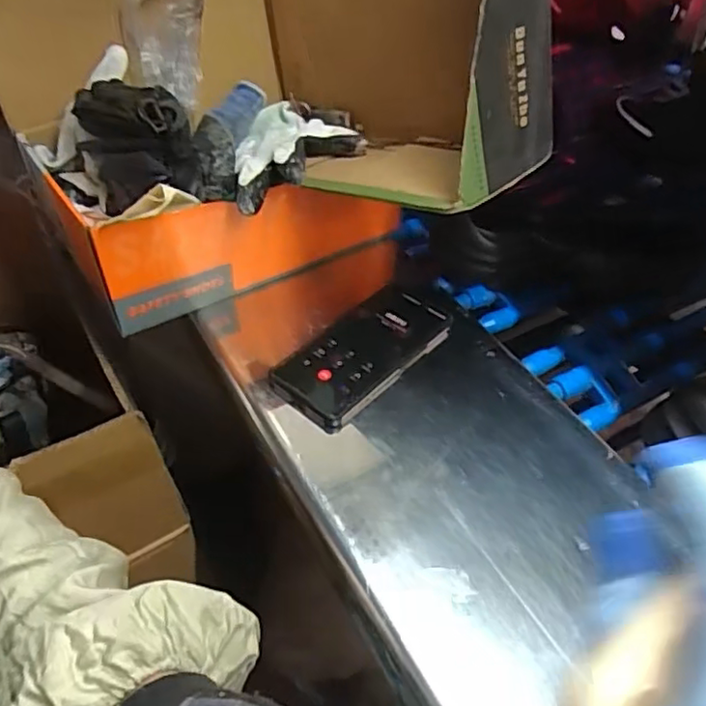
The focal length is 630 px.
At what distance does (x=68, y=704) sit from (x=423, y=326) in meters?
0.394

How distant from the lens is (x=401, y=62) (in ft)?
2.640

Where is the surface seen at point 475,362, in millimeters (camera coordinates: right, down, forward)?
(110, 9, 560)

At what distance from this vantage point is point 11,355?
92.9 centimetres

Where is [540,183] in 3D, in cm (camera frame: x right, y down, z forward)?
(26.3, -23.8, 88.3)

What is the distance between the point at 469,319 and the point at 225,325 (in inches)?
9.56

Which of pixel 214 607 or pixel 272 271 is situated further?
pixel 272 271

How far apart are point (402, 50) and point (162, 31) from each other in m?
0.299

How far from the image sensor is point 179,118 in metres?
0.557

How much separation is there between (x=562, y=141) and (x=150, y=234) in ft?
2.735

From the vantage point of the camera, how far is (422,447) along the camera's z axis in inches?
19.32

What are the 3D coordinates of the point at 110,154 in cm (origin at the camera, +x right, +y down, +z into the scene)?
(-21.3, -17.5, 55.9)

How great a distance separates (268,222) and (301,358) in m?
0.134

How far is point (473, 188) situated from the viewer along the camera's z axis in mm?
440

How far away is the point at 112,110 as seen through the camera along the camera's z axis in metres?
0.543

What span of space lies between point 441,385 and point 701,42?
1.104 m

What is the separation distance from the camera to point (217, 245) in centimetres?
56.7

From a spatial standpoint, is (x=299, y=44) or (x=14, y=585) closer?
(x=14, y=585)

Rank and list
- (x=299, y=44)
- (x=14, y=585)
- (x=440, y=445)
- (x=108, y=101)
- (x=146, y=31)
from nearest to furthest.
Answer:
(x=14, y=585) < (x=440, y=445) < (x=108, y=101) < (x=146, y=31) < (x=299, y=44)

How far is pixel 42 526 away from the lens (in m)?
0.364

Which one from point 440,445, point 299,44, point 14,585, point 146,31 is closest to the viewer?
point 14,585

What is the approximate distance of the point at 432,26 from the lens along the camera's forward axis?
715 mm

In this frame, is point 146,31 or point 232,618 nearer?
point 232,618
